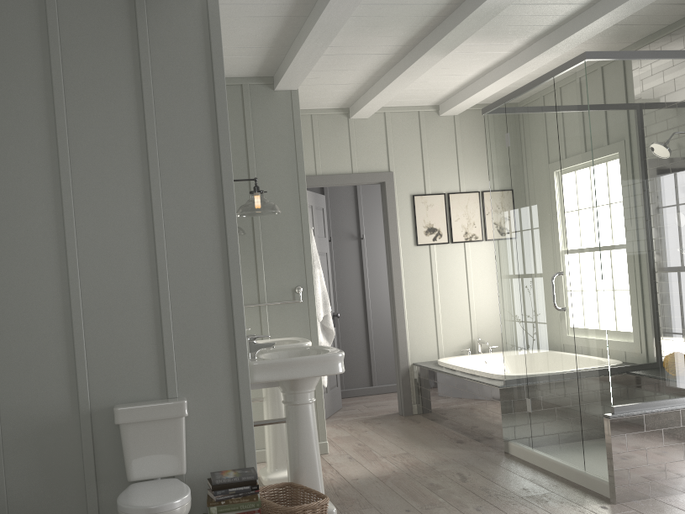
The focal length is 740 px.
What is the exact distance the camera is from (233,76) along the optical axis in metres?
5.35

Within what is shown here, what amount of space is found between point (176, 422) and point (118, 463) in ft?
1.15

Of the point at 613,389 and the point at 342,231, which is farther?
the point at 342,231

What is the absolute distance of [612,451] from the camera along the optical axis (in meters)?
3.87

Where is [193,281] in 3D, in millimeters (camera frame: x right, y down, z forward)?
(-708, 118, 3503)

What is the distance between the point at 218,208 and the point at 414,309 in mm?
3491

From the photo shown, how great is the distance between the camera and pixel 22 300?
10.8ft

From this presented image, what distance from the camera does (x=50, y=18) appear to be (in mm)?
3388

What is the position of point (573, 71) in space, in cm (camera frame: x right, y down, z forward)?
(124, -99, 409)

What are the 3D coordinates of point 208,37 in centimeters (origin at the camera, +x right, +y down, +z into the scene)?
(-64, -105, 358)

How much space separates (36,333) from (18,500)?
76cm

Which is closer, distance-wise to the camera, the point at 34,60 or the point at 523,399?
the point at 34,60

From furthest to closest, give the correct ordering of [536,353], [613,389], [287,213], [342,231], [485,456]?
[342,231]
[287,213]
[485,456]
[536,353]
[613,389]

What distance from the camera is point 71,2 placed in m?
3.42

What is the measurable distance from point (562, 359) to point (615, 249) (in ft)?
2.50

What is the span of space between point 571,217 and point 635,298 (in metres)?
0.56

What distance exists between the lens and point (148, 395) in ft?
11.2

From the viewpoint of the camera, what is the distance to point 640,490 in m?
3.91

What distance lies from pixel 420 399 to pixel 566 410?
2.31 meters

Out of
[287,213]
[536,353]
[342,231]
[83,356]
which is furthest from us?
[342,231]

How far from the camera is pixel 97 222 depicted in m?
3.40

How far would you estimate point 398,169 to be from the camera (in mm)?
6755

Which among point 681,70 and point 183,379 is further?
point 681,70
